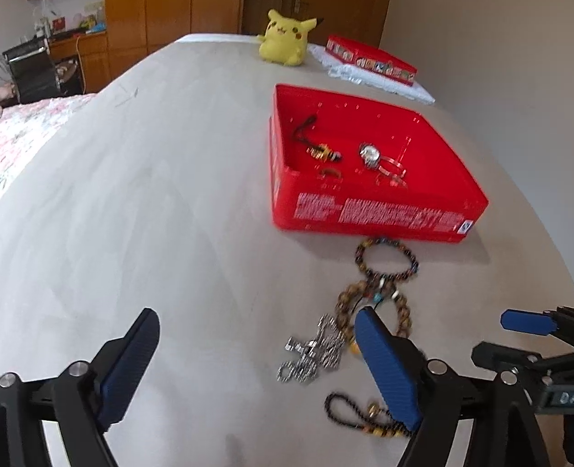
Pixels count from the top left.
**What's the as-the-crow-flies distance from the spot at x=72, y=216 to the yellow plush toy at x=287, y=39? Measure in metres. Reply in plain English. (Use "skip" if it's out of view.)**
The straight-line distance between the spot at x=72, y=216 and the yellow plush toy at x=287, y=39 is 0.655 meters.

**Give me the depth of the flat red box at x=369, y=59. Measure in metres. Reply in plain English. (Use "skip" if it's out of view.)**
The camera depth at the flat red box at x=369, y=59 is 0.681 meters.

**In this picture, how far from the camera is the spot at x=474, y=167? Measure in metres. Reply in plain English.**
In camera coordinates, the spot at x=474, y=167 has a depth of 0.485 meters.

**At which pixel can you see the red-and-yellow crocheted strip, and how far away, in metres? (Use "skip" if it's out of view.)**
skip

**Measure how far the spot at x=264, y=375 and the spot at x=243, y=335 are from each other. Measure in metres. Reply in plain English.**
Measured point to point, the spot at x=264, y=375 and the spot at x=243, y=335 are 0.034 meters apart.

